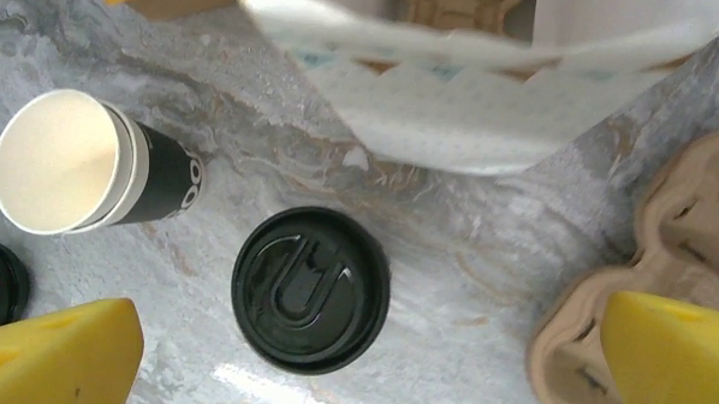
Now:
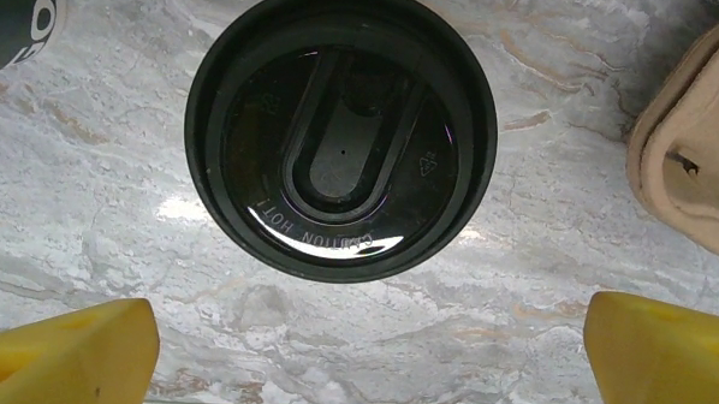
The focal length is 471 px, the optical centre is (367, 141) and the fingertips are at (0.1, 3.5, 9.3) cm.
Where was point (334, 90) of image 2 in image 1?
[303, 256]
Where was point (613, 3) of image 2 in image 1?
[536, 246]
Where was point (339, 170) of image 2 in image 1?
[297, 297]
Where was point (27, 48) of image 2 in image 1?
[176, 211]
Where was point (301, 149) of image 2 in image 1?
[281, 281]
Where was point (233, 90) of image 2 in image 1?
[260, 247]
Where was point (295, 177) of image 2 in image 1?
[275, 295]
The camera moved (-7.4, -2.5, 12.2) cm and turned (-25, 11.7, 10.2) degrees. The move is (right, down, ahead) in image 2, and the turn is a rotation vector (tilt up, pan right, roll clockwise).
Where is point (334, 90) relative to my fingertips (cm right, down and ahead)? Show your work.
Same point in image 1: (303, 256)
Lens distortion: small
Corrected for the turn = (303, 256) rotated by (25, -11.7, -10.2) degrees = (205, 67)
Parallax in x = 205 - 334 = -129 px
Pixels from centre = 205 - 367 = -162 px
Depth = (focal length × move right - pixels from centre × move ahead) / parallax = (471 × (-7.4) - (-162) × 12.2) / (-129) = (-3485.4 - (-1976.4)) / (-129) = -1509 / (-129) = 11.7 cm
Right of the camera = (x - centre x) × depth / focal length = (334 - 367) × 11.7 / 471 = -0.8 cm
Down from the camera = (y - centre y) × depth / focal length = (90 - 141) × 11.7 / 471 = -1.3 cm
Offset = (right, down, depth) - fingertips = (-0.8, -1.3, 11.7) - (0.1, 3.5, 9.3) = (-0.9, -4.8, 2.4) cm
Would the fingertips close on that exact spot? no
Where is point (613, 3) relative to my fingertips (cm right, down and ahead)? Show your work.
Same point in image 1: (536, 246)
Lens distortion: small
Corrected for the turn = (536, 246) rotated by (25, -11.7, -10.2) degrees = (431, 15)
Parallax in x = 431 - 613 = -182 px
Pixels from centre = 431 - 367 = 64 px
Depth = (focal length × move right - pixels from centre × move ahead) / parallax = (471 × (-7.4) - 64 × 12.2) / (-182) = (-3485.4 - 780.8) / (-182) = -4266.2 / (-182) = 23.4 cm
Right of the camera ≈ 12.3 cm
Down from the camera ≈ -7.0 cm
Offset = (right, down, depth) - fingertips = (12.3, -7.0, 23.4) - (0.1, 3.5, 9.3) = (12.2, -10.5, 14.1) cm
Would the fingertips close on that exact spot? no
